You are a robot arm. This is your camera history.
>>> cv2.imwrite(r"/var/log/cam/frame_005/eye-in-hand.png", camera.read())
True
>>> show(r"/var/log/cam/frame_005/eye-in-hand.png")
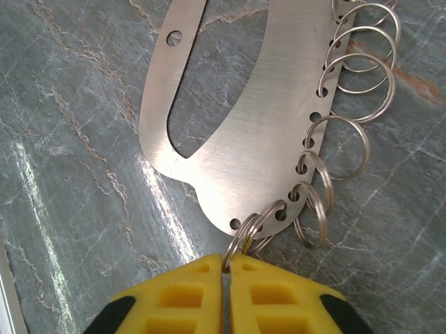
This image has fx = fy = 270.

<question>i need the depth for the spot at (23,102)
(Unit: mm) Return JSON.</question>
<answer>{"value_mm": 144}</answer>
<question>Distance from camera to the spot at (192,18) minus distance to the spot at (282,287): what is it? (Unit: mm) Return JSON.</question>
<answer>{"value_mm": 54}</answer>
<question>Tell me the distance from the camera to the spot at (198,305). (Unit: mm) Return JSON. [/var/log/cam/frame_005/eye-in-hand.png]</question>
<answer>{"value_mm": 71}</answer>
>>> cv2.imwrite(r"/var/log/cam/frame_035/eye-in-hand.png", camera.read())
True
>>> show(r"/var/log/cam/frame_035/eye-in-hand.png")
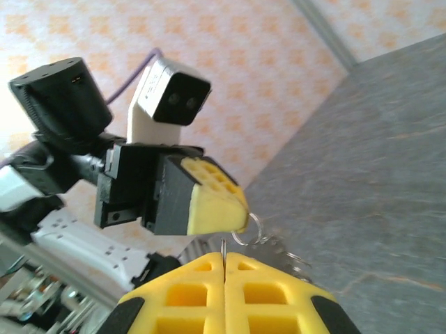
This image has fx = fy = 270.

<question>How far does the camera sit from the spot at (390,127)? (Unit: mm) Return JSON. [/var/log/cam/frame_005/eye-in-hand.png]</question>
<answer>{"value_mm": 97}</answer>
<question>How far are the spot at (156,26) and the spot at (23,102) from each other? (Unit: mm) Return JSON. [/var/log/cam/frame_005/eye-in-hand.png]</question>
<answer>{"value_mm": 83}</answer>
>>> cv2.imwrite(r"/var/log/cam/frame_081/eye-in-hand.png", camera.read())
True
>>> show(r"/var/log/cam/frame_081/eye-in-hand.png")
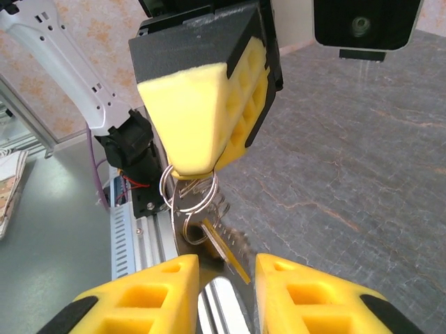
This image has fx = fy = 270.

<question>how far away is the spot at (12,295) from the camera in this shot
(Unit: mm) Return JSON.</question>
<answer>{"value_mm": 440}</answer>
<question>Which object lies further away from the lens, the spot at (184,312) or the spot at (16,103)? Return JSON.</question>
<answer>{"value": "spot at (16,103)"}</answer>
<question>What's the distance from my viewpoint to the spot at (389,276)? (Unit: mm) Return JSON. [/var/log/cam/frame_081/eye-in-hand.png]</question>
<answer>{"value_mm": 328}</answer>
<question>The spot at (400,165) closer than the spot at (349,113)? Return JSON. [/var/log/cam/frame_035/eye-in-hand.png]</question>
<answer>{"value": true}</answer>
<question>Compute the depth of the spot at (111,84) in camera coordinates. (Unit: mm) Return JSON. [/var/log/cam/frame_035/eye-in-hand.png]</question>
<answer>{"value_mm": 719}</answer>
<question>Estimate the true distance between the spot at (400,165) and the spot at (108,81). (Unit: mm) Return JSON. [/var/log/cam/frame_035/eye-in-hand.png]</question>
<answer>{"value_mm": 689}</answer>
